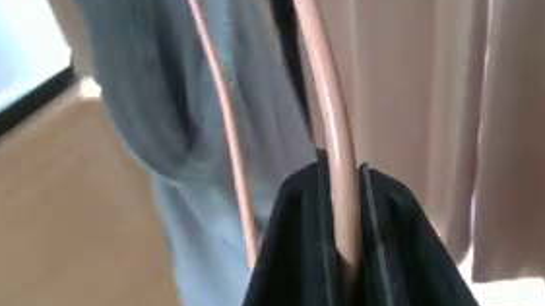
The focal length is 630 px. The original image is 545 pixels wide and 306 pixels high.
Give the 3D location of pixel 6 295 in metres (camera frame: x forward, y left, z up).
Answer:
(1.501, 0.629, -0.340)

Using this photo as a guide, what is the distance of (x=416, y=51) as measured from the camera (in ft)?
2.873

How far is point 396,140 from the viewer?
1.017 metres

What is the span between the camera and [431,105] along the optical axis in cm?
92.9

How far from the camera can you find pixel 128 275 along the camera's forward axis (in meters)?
1.444

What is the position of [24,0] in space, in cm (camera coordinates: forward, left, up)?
(183.7, 68.7, 41.9)

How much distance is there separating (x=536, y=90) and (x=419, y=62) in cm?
16.2

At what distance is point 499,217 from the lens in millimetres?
1004

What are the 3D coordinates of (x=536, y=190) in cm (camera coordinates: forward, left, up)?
(91.7, -39.0, -5.6)

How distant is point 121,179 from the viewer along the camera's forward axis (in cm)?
163.5

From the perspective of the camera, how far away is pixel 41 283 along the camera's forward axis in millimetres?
1497

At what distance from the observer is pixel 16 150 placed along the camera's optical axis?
182.1 cm

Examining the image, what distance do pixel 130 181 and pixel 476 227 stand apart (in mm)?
909

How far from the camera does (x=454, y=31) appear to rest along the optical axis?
0.824 metres

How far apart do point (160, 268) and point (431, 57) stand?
0.836m
